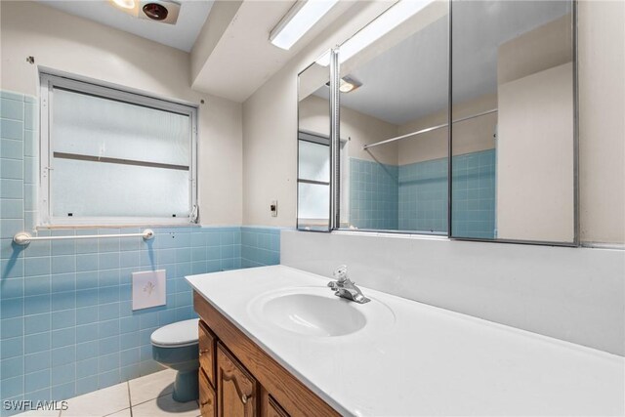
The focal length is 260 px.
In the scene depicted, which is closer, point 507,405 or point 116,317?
point 507,405

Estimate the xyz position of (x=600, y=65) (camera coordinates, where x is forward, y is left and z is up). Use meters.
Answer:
(0.61, -0.67, 0.33)

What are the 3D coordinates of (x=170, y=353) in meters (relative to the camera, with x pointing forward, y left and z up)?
(1.50, 0.80, -0.82)

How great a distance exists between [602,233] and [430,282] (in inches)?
17.1

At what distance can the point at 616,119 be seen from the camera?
1.94 ft

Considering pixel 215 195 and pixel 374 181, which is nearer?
pixel 374 181

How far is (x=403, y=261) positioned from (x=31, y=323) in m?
2.07

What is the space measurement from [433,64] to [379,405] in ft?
3.67

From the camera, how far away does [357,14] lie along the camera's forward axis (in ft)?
4.06

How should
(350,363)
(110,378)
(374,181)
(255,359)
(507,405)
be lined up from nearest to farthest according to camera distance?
(507,405) < (350,363) < (255,359) < (374,181) < (110,378)

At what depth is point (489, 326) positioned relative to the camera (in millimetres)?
724

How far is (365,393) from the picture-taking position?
458 mm

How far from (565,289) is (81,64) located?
2543mm

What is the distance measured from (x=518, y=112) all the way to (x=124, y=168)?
7.41 feet

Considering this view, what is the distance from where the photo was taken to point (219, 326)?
100cm

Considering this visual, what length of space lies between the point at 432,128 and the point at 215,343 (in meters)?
1.23

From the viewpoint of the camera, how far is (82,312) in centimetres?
166

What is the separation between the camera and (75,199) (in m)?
1.74

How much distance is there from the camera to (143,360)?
1830mm

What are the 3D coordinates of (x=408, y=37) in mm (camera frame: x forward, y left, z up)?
(1097, -398, 708)

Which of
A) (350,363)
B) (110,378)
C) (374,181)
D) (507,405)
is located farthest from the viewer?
(110,378)

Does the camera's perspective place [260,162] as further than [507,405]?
Yes

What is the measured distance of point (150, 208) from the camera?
78.9 inches
